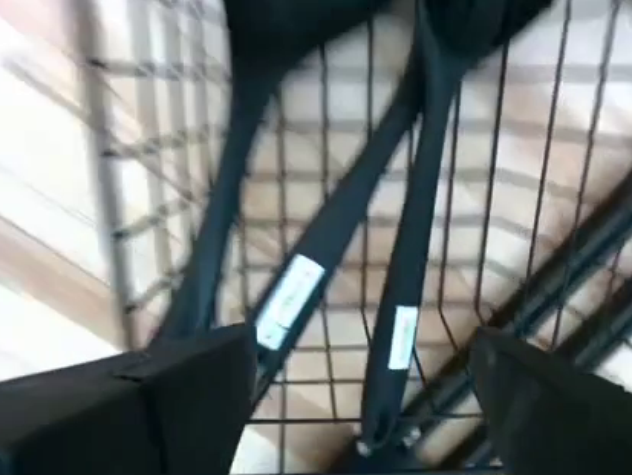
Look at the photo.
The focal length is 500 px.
Advance the TCP 70 mm along its approach direction: would it remain short of the black utensil near <285, 19>? Write 1 for yes and 0 for no.
=> 1
Aligning with the black utensil near <285, 19>. Lateral correction? Vertical correction (millimeters)?
=> left: 27 mm, up: 81 mm
